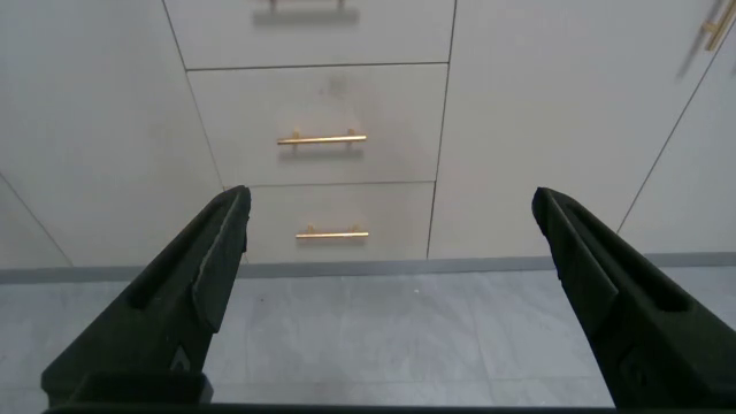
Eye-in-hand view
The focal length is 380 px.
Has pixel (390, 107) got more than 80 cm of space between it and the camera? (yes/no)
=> No
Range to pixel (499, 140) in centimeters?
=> About 70.3 cm
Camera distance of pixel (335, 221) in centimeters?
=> About 82.6 cm
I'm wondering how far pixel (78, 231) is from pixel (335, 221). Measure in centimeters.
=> About 57.4 cm
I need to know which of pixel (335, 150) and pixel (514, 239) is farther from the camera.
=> Pixel (514, 239)
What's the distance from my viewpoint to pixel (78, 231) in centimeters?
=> About 83.9 cm
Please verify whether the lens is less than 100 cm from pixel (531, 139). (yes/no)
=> Yes
